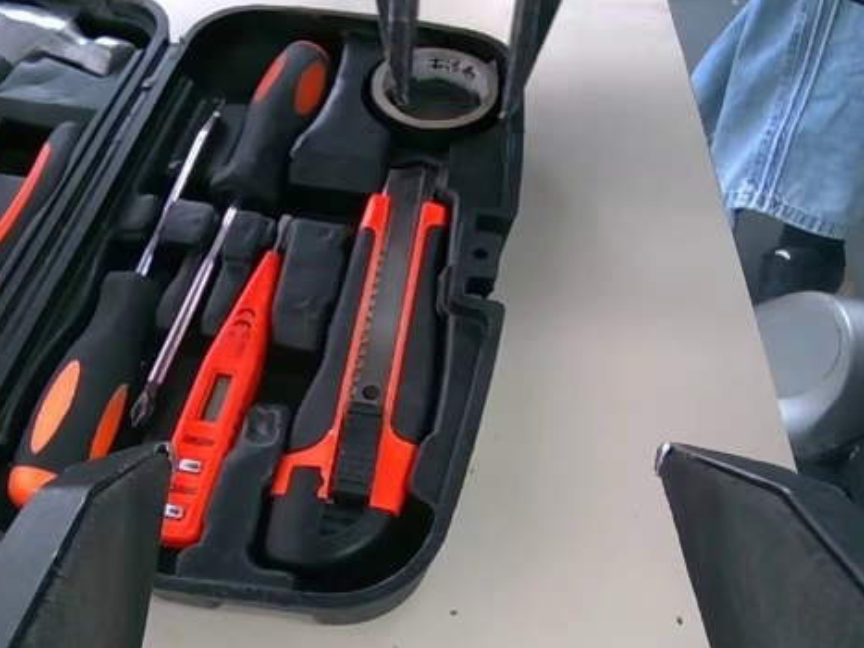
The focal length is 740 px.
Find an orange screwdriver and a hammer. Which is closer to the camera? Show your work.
Orange screwdriver: at (226, 389), depth ≈ 22.2 cm
Hammer: at (10, 24), depth ≈ 31.2 cm
Compare the depths: 22.2 < 31.2
Answer: orange screwdriver
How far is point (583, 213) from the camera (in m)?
0.282
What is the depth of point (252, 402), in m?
0.225
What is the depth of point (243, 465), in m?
0.206
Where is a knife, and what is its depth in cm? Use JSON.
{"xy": [380, 337], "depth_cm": 22.6}
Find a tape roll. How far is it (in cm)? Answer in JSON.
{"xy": [439, 91], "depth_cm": 29.2}
